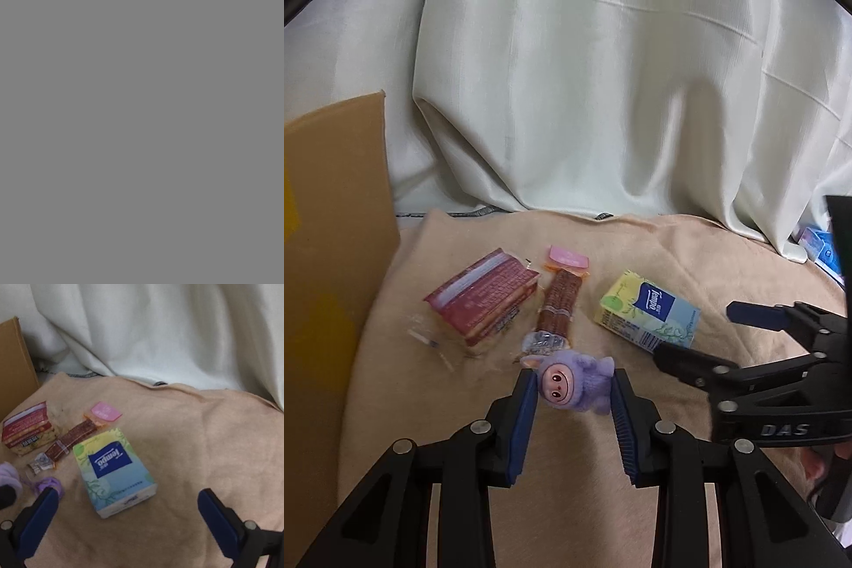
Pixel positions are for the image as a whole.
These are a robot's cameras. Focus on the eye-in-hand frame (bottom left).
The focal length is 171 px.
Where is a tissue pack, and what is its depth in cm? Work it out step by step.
Position in the image: (113, 470)
Endpoints: (84, 485), (139, 458)
Span in pixels = √((139 - 84)² + (485 - 458)²) = 61 px
True span ≈ 4.9 cm
Distance = focal length · true span / span in pixels = 171 · 4.9 / 61 = 13.7 cm
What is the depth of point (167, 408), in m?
0.217
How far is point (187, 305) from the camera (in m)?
0.178
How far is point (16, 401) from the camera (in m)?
0.251
